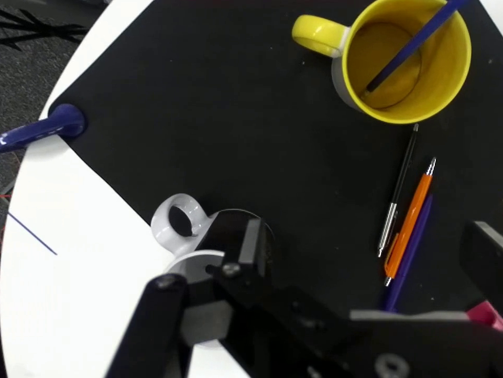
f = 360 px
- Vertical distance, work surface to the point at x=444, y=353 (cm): 27.7
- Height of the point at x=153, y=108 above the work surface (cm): 0.0
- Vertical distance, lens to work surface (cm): 34.4
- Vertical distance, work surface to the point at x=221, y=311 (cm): 25.1
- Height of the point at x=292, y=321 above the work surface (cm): 26.9
